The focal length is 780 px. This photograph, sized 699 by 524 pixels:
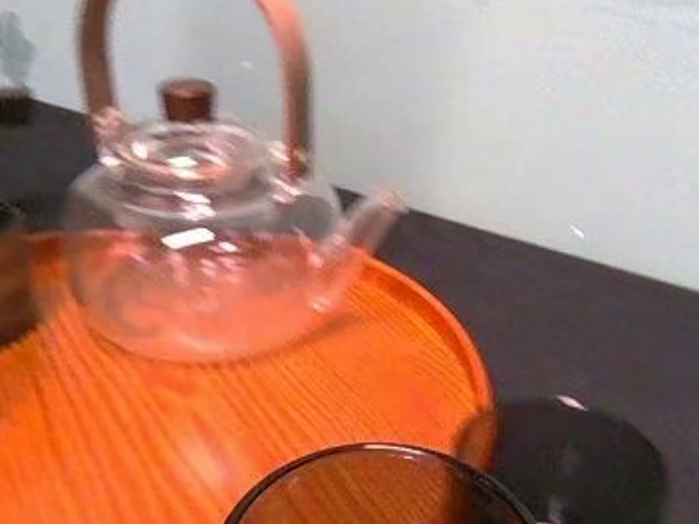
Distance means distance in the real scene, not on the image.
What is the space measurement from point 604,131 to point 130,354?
307mm

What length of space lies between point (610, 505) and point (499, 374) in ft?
0.400

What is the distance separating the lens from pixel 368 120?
0.592 meters

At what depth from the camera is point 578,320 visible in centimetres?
42.9

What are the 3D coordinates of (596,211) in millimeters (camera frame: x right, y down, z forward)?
(157, -31, 503)

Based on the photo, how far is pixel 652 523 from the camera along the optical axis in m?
0.218

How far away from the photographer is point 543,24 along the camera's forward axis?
1.606 feet

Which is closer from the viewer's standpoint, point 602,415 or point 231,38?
point 602,415

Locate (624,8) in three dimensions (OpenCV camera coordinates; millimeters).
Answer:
(155, -141, 458)

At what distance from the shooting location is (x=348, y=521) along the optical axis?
18.6cm

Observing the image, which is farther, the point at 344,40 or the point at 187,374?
the point at 344,40

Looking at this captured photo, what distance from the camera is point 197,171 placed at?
363 mm

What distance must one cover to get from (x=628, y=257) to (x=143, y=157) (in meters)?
0.303

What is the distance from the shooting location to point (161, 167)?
14.40 inches

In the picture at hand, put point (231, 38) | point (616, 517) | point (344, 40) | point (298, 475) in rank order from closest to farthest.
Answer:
point (298, 475)
point (616, 517)
point (344, 40)
point (231, 38)

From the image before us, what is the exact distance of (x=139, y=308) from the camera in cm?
36.1

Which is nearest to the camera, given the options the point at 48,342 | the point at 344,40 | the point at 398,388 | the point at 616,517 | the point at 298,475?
the point at 298,475

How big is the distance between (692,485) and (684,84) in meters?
0.241

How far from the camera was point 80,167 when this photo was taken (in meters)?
0.653

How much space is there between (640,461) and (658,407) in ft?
0.385

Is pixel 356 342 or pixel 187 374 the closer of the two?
pixel 187 374

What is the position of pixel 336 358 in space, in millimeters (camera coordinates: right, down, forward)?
(-6, 48, 385)

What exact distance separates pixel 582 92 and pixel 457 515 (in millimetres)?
364
